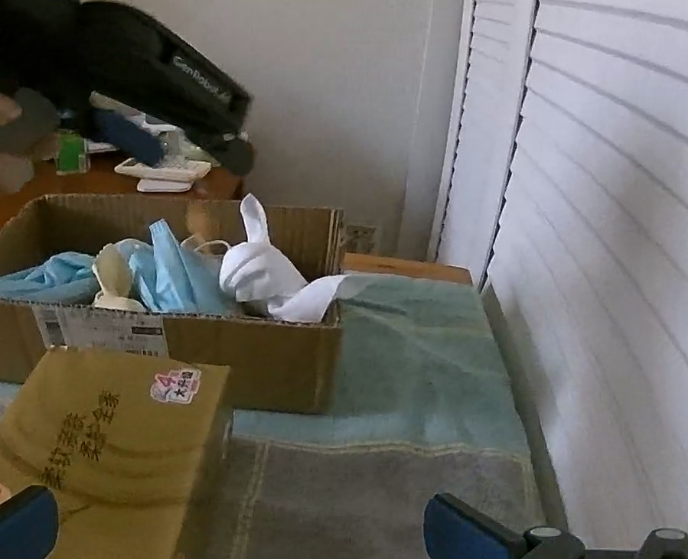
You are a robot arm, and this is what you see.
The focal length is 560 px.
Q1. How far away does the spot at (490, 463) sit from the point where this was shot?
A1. 292 mm.

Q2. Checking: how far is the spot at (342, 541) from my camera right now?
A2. 237 mm.

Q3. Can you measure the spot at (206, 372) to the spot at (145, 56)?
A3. 140 mm.

